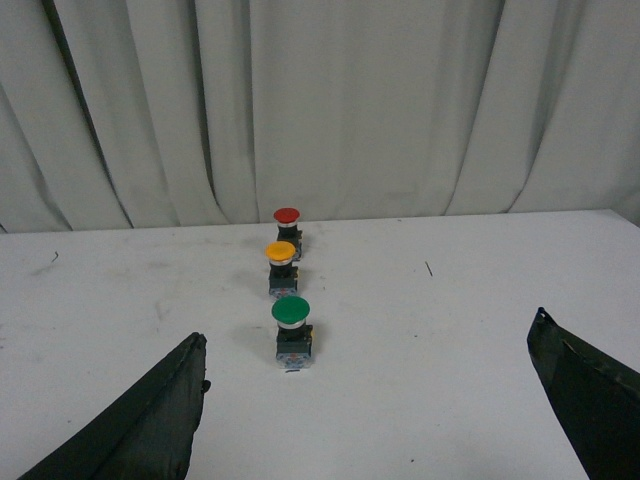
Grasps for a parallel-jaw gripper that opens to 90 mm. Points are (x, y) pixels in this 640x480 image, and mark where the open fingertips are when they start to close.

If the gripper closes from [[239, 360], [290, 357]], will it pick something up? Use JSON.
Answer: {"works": false, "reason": "misses"}

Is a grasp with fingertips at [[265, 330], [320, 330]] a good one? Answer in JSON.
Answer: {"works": true}

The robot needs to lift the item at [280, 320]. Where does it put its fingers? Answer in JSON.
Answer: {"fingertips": [[264, 331], [320, 330]]}

